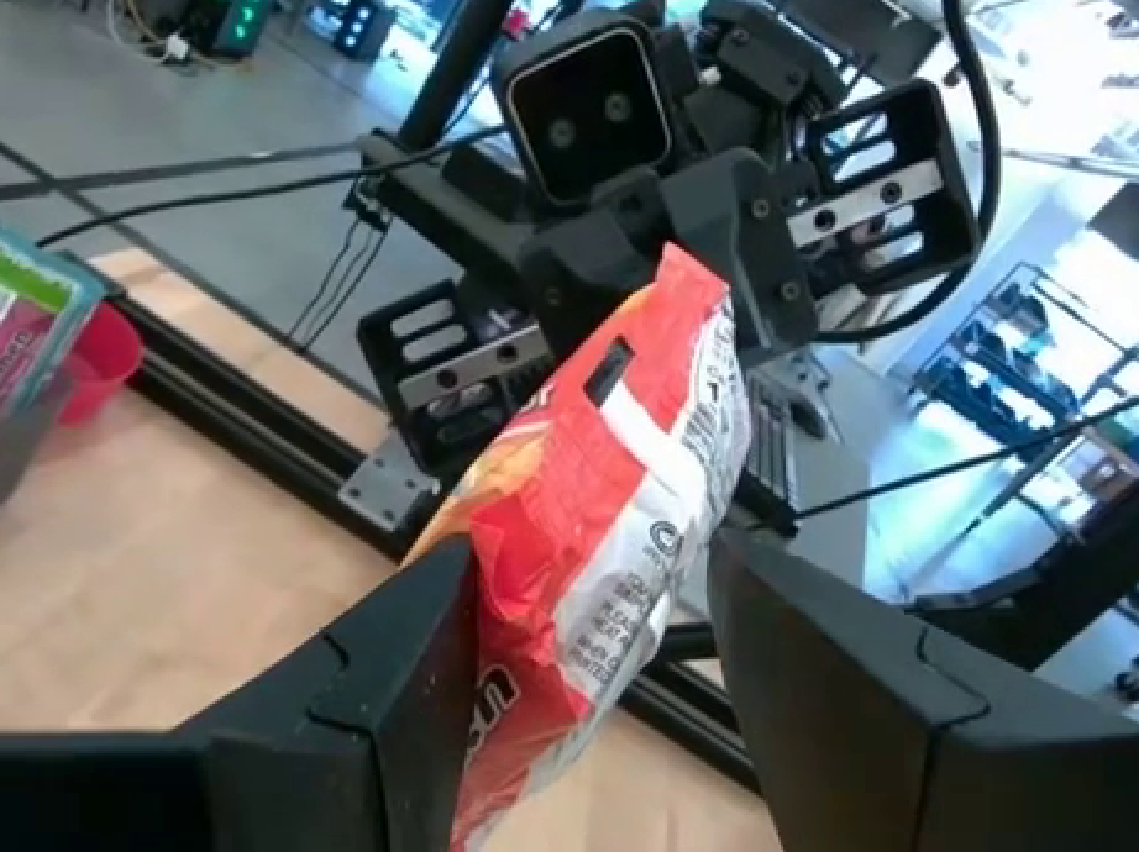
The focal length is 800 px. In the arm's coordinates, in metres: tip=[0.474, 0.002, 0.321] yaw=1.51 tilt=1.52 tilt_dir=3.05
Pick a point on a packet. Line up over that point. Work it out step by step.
Packet: at (581, 556)
Spot straight below the gripper: (589, 555)
Offset right in the image ≈ -0.002 m
Offset up in the image ≈ -0.003 m
Image right, in the arm's axes = (cos(yaw), sin(yaw)) = (cos(1.51), sin(1.51)) = (0.061, 0.998)
Image up, in the arm's axes = (-sin(yaw), cos(yaw)) = (-0.998, 0.061)
Move = offset right · image right + offset up · image up = -0.002 · (0.061, 0.998) + (-0.003) · (-0.998, 0.061) = (0.003, -0.002) m
Goal = tip + move = (0.474, 0.002) + (0.003, -0.002) = (0.477, 0.000) m
Distance to move = √(0.003² + (-0.002)²) = 0.004 m
Lined up before the move (within 0.02 m)? 0.004 < 0.02, so yes
